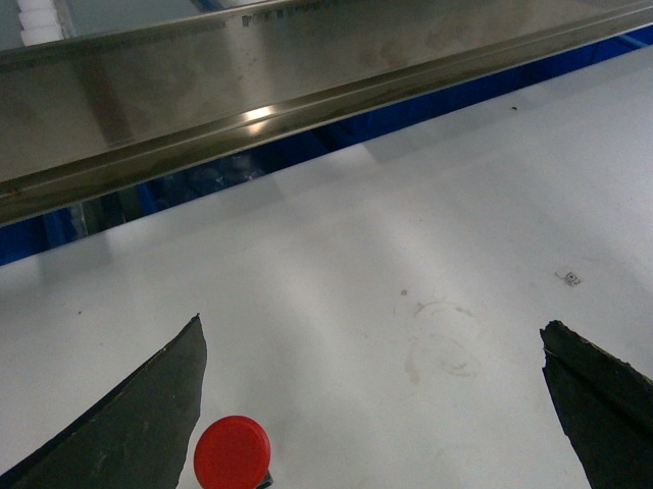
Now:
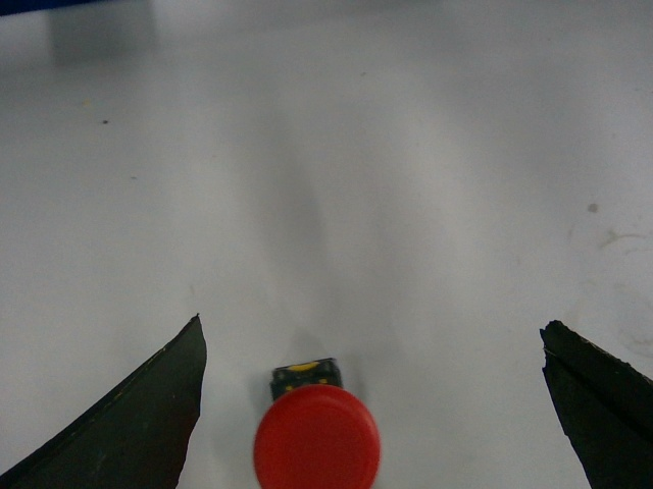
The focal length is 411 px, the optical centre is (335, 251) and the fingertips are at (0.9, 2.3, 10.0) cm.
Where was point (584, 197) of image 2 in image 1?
[396, 287]
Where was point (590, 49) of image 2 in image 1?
[378, 205]
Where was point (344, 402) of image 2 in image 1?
[249, 423]
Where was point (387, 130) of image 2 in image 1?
[266, 277]
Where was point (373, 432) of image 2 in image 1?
[266, 444]
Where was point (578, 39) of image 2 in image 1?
[370, 201]
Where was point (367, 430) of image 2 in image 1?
[262, 442]
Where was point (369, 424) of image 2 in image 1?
[264, 438]
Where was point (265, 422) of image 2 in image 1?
[203, 436]
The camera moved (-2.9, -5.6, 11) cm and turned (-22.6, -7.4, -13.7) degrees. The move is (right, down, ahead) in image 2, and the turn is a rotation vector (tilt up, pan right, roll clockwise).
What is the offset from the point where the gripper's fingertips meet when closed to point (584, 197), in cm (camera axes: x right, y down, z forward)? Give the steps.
Match in image 1: (396, 287)
Lens distortion: small
Corrected for the turn = (396, 287) rotated by (22.6, 7.4, 13.7) degrees = (464, 142)
Shift in x = 464 - 584 = -120 px
Pixels from centre = 464 - 335 = 129 px
Depth = (focal length * move right - pixels from centre * move ahead) / shift = (411 * (-2.9) - 129 * 11) / (-120) = (-1191.9 - 1419) / (-120) = -2610.9 / (-120) = 21.8 cm
Right of the camera ≈ 13.4 cm
Down from the camera ≈ -2.9 cm
Offset = (right, down, depth) - fingertips = (13.4, -2.9, 21.8) - (0.9, 2.3, 10.0) = (12.5, -5.2, 11.8) cm
Between the fingers? no
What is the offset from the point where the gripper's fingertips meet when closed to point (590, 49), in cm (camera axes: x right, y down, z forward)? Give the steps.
Match in image 1: (378, 205)
Lens distortion: small
Corrected for the turn = (378, 205) rotated by (22.6, 7.4, 13.7) degrees = (475, 42)
Shift in x = 475 - 590 = -115 px
Pixels from centre = 475 - 335 = 140 px
Depth = (focal length * move right - pixels from centre * move ahead) / shift = (411 * (-2.9) - 140 * 11) / (-115) = (-1191.9 - 1540) / (-115) = -2731.9 / (-115) = 23.8 cm
Right of the camera ≈ 15.0 cm
Down from the camera ≈ -12.0 cm
Offset = (right, down, depth) - fingertips = (15.0, -12.0, 23.8) - (0.9, 2.3, 10.0) = (14.1, -14.3, 13.8) cm
Between the fingers? no
